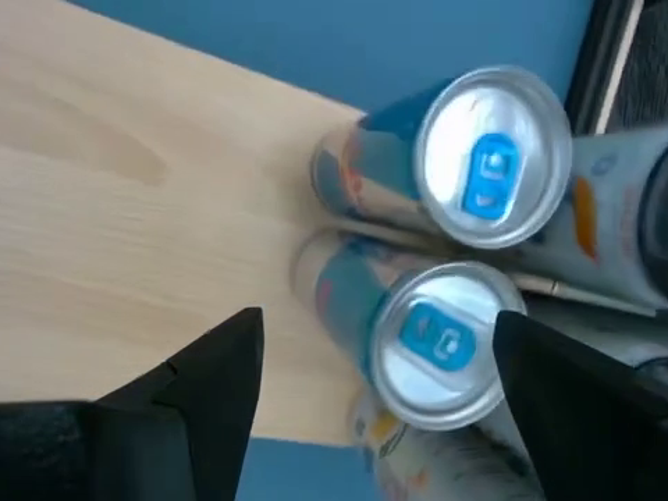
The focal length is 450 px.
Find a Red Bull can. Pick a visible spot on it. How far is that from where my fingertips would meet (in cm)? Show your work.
Where the fingertips would meet: pixel (391, 329), depth ≈ 10.9 cm
Red Bull can: pixel (654, 238), depth ≈ 12.8 cm
Forward = object depth − fingertip depth = 12.8 − 10.9 = 1.9 cm
Right of the fingertips ≈ 7.7 cm
Down from the fingertips ≈ -2.3 cm
Straight-line distance = √(forward² + right² + down²) = √(1.9² + 7.7² + (-2.3)²) = 8.3 cm
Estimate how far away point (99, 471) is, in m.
0.041
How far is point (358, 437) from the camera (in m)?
0.253
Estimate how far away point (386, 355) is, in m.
0.125
